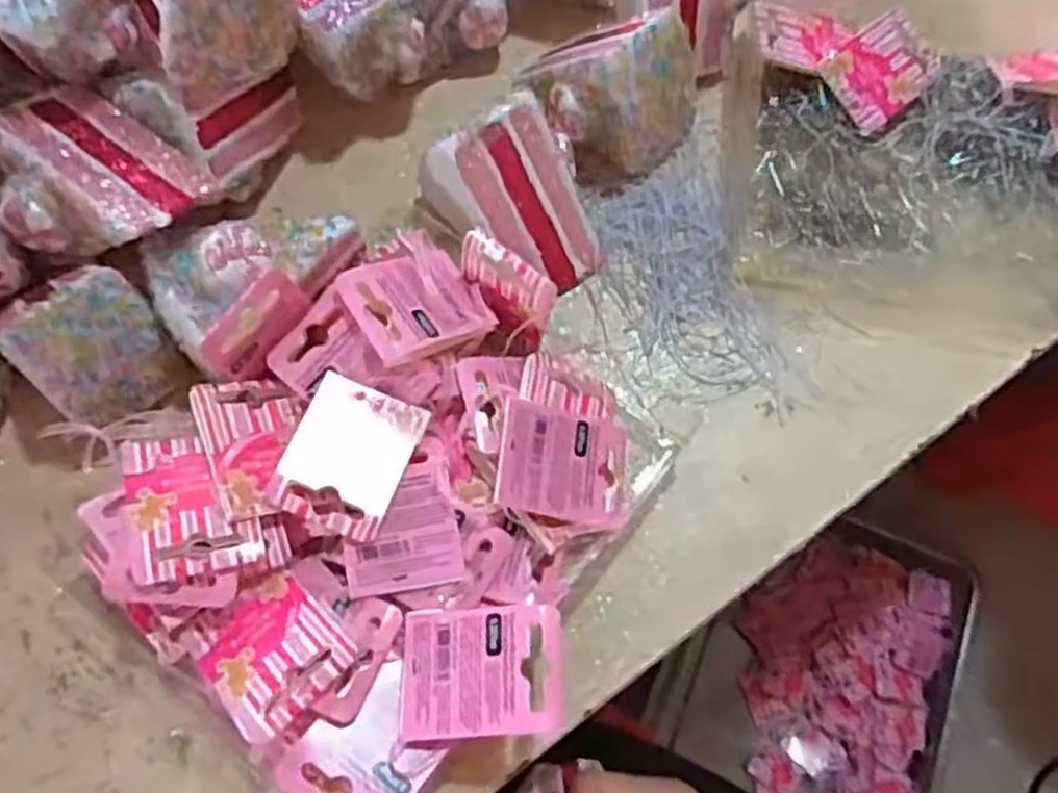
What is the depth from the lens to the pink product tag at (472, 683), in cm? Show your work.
Edges: (400, 676), (563, 676)
True span across the line of sight: about 5.9 cm
Apparent span = 563 - 400 = 163 px
Focal length: about 820 px
Distance = focal length * true span / apparent span = 820 * 5.9 / 163 = 29.7 cm
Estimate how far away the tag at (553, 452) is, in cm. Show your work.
Edges: (498, 461), (626, 460)
True span across the line of sight: about 5.3 cm
Apparent span = sqrt((626 - 498)^2 + (461 - 460)^2) = 128 px
Distance = focal length * true span / apparent span = 820 * 5.3 / 128 = 34.0 cm
